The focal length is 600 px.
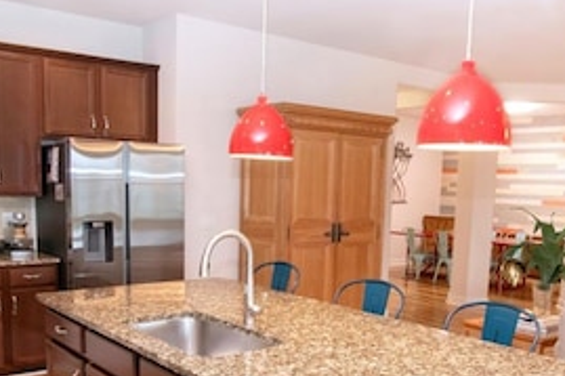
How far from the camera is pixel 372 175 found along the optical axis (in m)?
5.29

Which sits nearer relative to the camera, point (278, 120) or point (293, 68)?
point (278, 120)

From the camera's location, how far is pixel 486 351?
2.10m

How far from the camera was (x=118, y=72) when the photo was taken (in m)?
4.87

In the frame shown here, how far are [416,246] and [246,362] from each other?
7.89m

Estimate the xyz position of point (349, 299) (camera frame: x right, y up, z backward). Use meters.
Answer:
(0.58, -0.97, -5.07)

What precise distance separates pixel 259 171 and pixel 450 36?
1.96 meters

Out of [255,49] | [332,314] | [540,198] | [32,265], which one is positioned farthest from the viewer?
[540,198]

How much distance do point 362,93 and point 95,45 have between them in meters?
2.49

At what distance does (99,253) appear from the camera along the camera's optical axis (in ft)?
14.2

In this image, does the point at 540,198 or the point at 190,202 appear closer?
the point at 190,202

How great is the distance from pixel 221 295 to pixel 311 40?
3078 mm

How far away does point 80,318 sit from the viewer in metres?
2.51

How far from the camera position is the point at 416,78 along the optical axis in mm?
6459

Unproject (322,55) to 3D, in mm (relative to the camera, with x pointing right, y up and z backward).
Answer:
(372, 1182, -5670)

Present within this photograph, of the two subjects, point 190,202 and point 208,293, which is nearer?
point 208,293

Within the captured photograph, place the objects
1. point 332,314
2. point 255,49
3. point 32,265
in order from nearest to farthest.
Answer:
1. point 332,314
2. point 32,265
3. point 255,49

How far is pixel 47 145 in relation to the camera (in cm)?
444

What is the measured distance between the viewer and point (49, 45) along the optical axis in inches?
191

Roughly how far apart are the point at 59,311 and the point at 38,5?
2920 millimetres

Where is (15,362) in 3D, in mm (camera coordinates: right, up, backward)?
(-1903, -1255, -4219)

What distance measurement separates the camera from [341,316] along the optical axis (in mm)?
2656

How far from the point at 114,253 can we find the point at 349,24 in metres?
2.52
